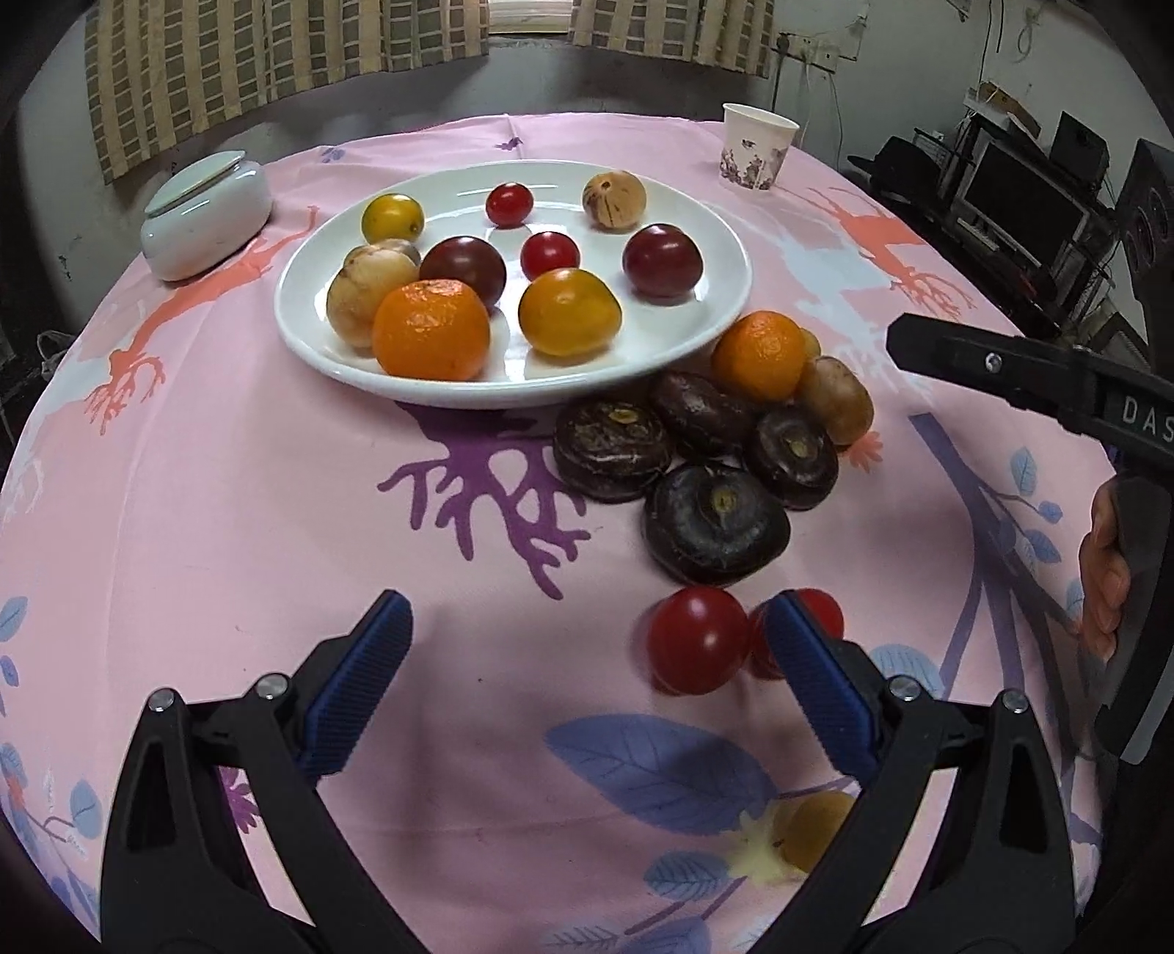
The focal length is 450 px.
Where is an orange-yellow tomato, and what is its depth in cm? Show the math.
Pixel: (569, 312)
Edge pixels: (527, 340), (607, 287)
Size in the image = √((607 − 527)² + (340 − 287)²) = 96 px
True size ≈ 3.9 cm
Distance from the camera = focal length × true size ÷ size in the image = 450 × 3.9 ÷ 96 = 18.3 cm
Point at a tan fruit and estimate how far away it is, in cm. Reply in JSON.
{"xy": [613, 197], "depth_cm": 24.7}
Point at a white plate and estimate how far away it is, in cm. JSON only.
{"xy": [654, 336], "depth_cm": 20.4}
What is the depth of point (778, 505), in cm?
14.4
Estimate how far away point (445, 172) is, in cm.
27.1
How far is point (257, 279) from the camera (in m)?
0.237
